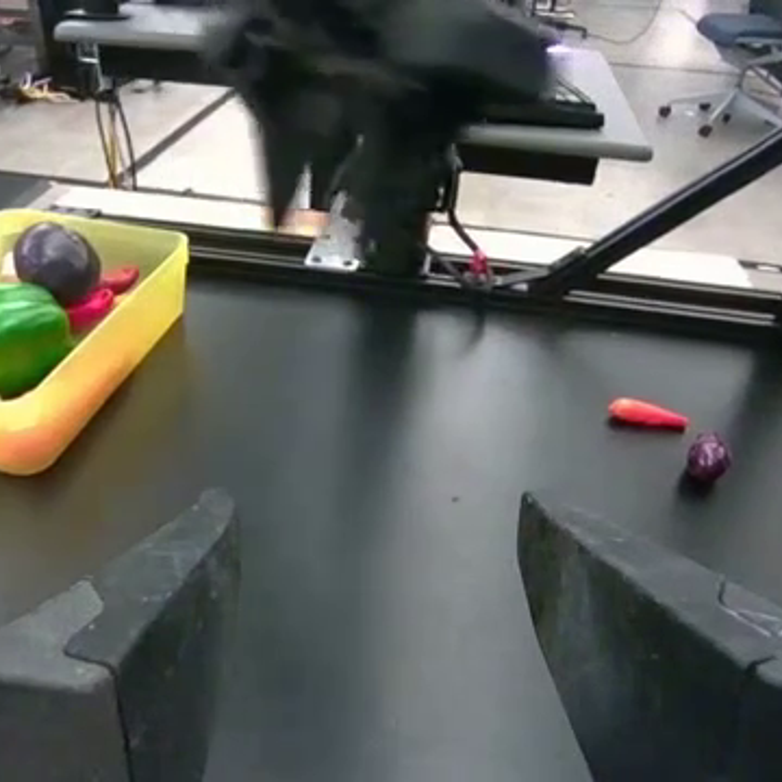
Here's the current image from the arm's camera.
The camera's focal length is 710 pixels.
With 60 centimetres more along my pointing direction, would I still be short of the purple eggplant at 711,459? -> No.
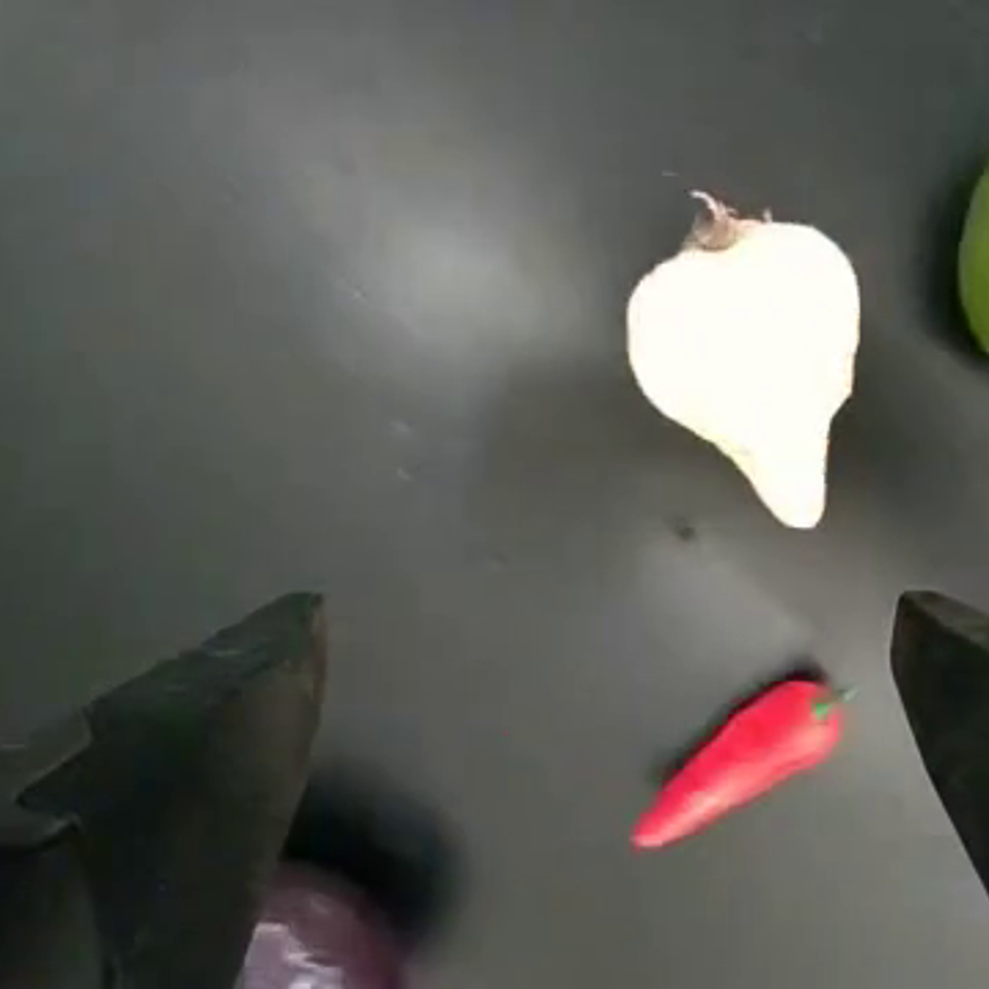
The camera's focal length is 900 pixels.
With 10 centimetres more along my pointing direction, would I still be short of the garlic bulb? -> No.
